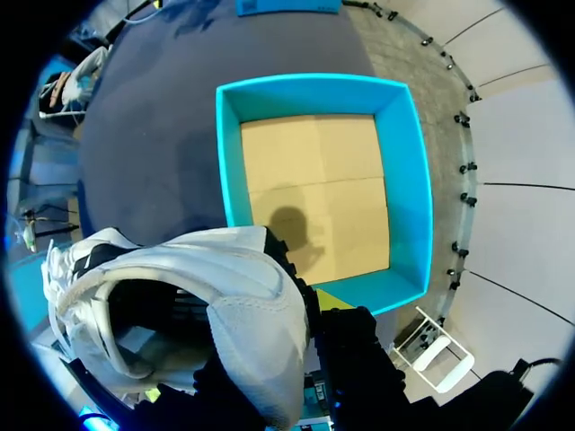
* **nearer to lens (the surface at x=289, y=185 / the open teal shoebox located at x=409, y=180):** open teal shoebox located at x=409, y=180
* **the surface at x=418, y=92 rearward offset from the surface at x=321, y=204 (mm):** 737
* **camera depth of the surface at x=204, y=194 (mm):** 346
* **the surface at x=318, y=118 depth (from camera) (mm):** 343
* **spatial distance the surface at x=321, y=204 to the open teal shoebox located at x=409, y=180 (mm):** 176
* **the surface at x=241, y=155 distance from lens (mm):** 316
